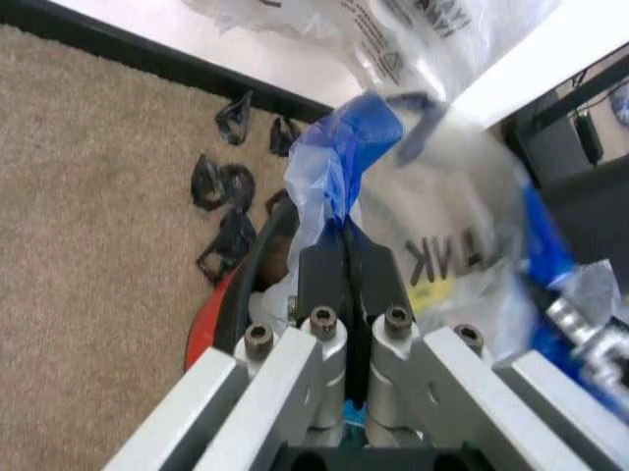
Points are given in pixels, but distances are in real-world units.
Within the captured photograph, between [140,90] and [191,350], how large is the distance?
294mm

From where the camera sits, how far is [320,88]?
552mm

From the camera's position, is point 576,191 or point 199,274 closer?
point 199,274

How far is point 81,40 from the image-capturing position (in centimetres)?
41.8

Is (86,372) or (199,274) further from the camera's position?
(199,274)

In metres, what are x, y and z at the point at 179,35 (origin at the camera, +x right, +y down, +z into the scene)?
(-0.186, -0.208, 0.433)

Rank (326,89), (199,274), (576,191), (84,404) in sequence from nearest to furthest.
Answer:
(84,404)
(199,274)
(326,89)
(576,191)

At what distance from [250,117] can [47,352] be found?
38.0cm

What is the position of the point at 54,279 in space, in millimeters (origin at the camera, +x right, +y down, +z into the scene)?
(-310, 37, 374)

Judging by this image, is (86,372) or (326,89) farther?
(326,89)

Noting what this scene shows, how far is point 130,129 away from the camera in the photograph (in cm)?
44.9

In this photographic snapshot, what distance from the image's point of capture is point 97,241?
0.40 metres

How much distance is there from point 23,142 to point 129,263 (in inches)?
6.30

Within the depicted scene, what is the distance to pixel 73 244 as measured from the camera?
0.39 metres

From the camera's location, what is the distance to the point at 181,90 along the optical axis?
0.50m

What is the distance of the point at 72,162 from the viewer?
404 millimetres

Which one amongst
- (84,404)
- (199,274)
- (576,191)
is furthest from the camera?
(576,191)

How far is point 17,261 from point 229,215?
0.26 metres

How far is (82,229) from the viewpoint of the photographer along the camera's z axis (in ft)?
1.30

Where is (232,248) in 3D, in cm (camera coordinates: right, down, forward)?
(-12.8, 1.3, 49.6)

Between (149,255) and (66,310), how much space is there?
0.10m

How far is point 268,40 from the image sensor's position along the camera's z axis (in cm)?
45.5

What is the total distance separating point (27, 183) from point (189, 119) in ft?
0.70
